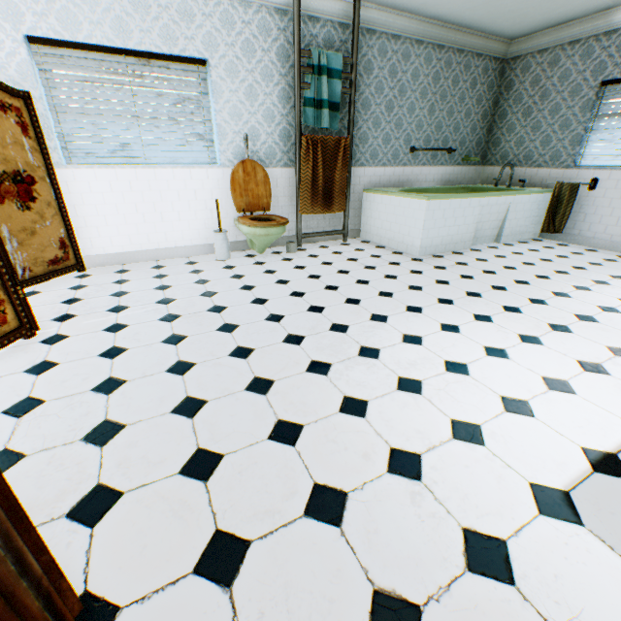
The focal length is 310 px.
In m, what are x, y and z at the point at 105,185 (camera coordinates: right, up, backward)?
(-2.48, 1.51, -3.76)

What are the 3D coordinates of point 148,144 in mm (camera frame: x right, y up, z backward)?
(-1984, 2043, -3812)

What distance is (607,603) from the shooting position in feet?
3.17

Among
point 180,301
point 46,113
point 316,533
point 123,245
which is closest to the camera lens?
point 316,533

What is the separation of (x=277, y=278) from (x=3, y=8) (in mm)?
3576

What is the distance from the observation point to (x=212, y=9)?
3.58 metres

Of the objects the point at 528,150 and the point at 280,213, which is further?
the point at 528,150

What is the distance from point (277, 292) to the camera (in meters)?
3.28

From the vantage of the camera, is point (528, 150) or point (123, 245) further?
point (528, 150)

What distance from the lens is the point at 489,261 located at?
436 centimetres

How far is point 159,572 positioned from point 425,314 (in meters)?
2.49

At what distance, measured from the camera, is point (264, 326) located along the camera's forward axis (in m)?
2.59

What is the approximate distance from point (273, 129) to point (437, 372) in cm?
400

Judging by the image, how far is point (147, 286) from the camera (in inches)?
134

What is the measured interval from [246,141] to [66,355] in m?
3.37

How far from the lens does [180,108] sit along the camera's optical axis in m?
3.84

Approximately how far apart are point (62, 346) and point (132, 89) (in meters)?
3.10

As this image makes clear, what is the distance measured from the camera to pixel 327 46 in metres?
4.28

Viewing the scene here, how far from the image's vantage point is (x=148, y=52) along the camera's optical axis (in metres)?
3.49

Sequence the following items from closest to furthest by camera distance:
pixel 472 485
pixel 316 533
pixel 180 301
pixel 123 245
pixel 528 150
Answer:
pixel 316 533
pixel 472 485
pixel 180 301
pixel 123 245
pixel 528 150

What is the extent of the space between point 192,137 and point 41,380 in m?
3.38

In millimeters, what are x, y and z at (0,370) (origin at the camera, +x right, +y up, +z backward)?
(-2030, -391, -2033)
